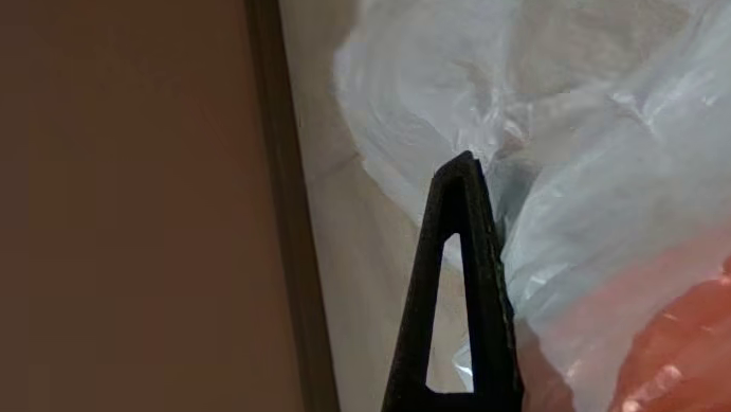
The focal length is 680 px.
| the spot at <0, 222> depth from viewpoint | 760 millimetres. |
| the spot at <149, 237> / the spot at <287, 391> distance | 239 millimetres. |
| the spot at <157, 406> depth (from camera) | 781 millimetres. |
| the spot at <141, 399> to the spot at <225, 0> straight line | 484 millimetres. |
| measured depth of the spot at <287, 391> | 822 millimetres. |
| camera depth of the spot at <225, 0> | 873 millimetres. |
